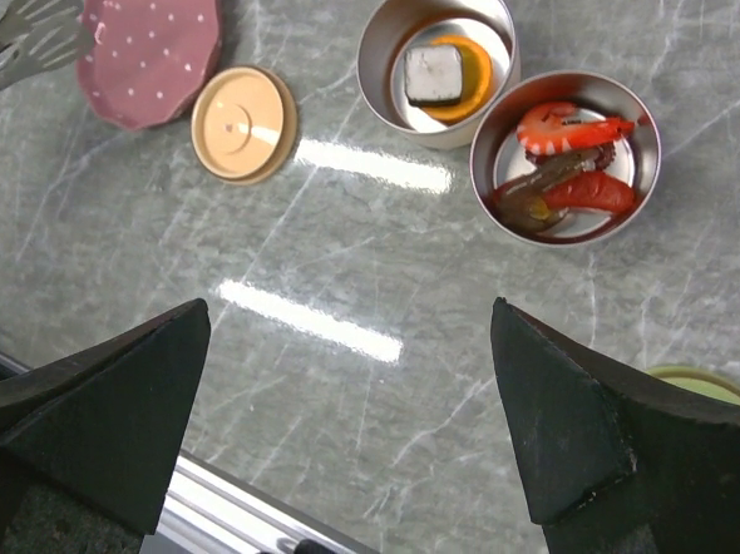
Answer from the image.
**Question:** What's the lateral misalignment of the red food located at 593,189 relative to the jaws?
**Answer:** 0.161 m to the right.

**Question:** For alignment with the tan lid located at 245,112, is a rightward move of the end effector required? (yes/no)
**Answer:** No.

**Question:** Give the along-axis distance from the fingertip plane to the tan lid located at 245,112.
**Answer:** Roughly 0.319 m.

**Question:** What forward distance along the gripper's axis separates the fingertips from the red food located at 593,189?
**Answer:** Roughly 0.168 m.

